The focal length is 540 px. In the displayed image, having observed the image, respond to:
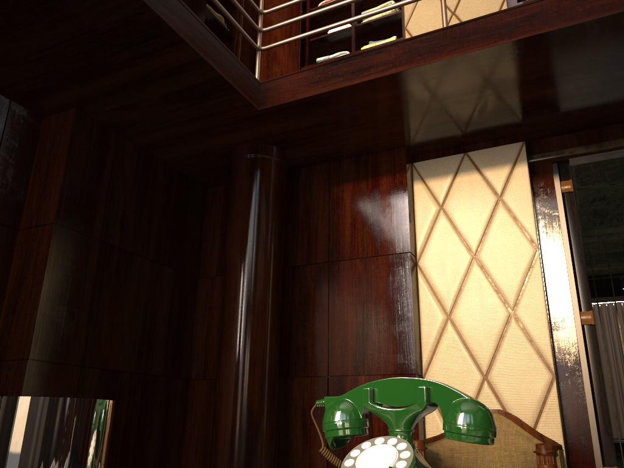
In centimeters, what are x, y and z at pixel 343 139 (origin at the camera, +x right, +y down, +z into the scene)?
(17, -51, 291)

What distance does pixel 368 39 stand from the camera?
3833mm

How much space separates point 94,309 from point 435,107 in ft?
6.26

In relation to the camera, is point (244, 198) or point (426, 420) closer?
point (426, 420)

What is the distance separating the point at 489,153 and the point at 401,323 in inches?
39.7

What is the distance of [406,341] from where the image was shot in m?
2.63

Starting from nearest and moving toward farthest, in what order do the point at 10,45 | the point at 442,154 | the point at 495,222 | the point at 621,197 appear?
the point at 10,45, the point at 495,222, the point at 442,154, the point at 621,197

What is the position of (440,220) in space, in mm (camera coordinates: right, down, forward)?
(676, -72, 2850)

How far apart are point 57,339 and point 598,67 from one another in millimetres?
2624

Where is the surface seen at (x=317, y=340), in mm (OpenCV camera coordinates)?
(31, 561, 2851)

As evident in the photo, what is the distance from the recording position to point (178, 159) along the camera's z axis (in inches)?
125

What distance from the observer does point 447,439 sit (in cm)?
232

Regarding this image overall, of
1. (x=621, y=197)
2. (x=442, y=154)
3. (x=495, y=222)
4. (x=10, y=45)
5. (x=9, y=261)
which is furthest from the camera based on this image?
(x=621, y=197)

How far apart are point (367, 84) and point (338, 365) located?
1388mm

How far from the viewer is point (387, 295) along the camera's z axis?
9.02 ft

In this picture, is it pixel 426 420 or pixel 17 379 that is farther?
pixel 426 420

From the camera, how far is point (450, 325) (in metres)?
2.66

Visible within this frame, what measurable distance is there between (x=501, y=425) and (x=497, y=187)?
116 centimetres

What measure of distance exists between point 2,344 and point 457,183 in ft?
7.57

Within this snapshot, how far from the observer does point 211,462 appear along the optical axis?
8.25 feet

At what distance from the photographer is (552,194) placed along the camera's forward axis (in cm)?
276

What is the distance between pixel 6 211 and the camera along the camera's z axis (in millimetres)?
2510

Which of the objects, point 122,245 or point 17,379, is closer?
point 17,379
